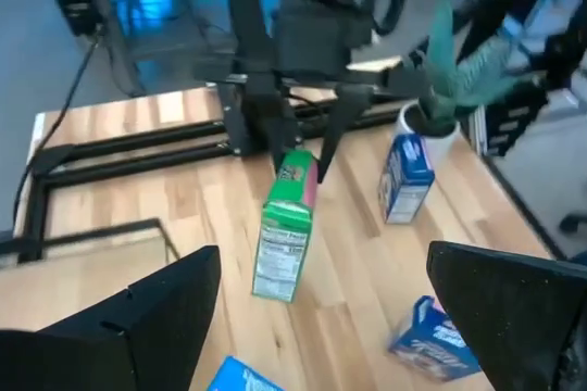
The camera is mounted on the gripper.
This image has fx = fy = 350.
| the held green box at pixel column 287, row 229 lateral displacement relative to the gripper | left 1.3 centimetres |
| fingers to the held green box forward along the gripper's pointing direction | 14.4 centimetres |
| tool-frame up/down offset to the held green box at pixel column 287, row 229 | down 5.7 centimetres |
